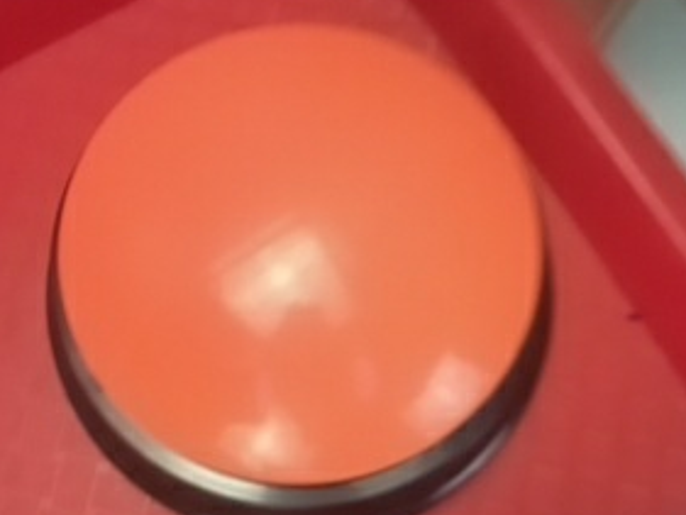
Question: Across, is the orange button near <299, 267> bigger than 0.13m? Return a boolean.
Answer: False

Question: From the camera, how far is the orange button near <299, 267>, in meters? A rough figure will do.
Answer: 0.11m

